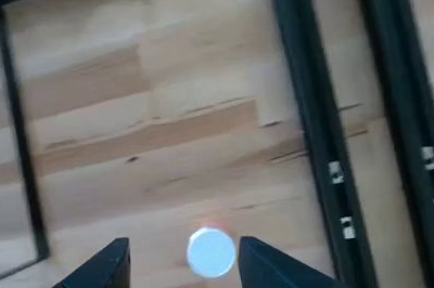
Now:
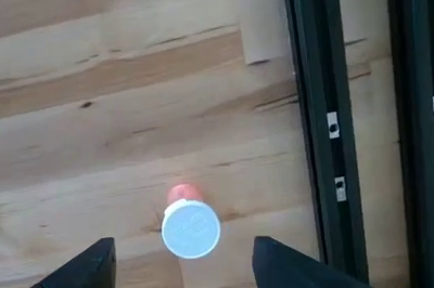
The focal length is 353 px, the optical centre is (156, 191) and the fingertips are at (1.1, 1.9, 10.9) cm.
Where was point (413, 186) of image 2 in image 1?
[421, 229]
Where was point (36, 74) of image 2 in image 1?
[95, 136]
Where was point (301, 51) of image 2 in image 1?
[304, 113]
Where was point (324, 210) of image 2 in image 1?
[336, 247]
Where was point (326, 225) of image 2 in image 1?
[338, 261]
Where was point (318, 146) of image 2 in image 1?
[324, 190]
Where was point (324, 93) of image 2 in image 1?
[325, 145]
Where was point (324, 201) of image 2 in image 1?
[335, 239]
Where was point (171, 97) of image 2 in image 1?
[200, 153]
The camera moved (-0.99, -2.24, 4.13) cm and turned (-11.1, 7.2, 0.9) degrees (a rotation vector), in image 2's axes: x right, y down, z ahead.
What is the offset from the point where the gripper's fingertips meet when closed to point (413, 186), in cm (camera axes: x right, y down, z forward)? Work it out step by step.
Match in image 1: (421, 229)
Lens distortion: small
With the camera's turn undone = (421, 229) rotated by (11.1, -7.2, -0.9) degrees = (357, 157)
Parallax in x = 357 − 413 = -56 px
Pixels from centre = 357 − 156 = 201 px
Depth = (focal length × move right − pixels from centre × move ahead) / parallax = (353 × (-0.99) − 201 × 4.13) / (-56) = (-349.47 − 830.13) / (-56) = -1179.6 / (-56) = 21.1 cm
Right of the camera ≈ 15.6 cm
Down from the camera ≈ -0.3 cm
Offset = (right, down, depth) − fingertips = (15.6, -0.3, 21.1) − (1.1, 1.9, 10.9) = (14.5, -2.2, 10.2) cm
Between the fingers? no
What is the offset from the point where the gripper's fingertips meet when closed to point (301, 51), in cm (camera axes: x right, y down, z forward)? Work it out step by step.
Match in image 1: (304, 113)
Lens distortion: small
With the camera's turn undone = (304, 113) rotated by (11.1, -7.2, -0.9) degrees = (260, 40)
Parallax in x = 260 − 301 = -41 px
Pixels from centre = 260 − 156 = 104 px
Depth = (focal length × move right − pixels from centre × move ahead) / parallax = (353 × (-0.99) − 104 × 4.13) / (-41) = (-349.47 − 429.52) / (-41) = -778.99 / (-41) = 19.0 cm
Right of the camera = (x − centre x) × depth / focal length = (301 − 156) × 19.0 / 353 = 7.8 cm
Down from the camera = (y − centre y) × depth / focal length = (51 − 191) × 19.0 / 353 = -7.5 cm
Offset = (right, down, depth) − fingertips = (7.8, -7.5, 19.0) − (1.1, 1.9, 10.9) = (6.7, -9.4, 8.1) cm
Between the fingers? no
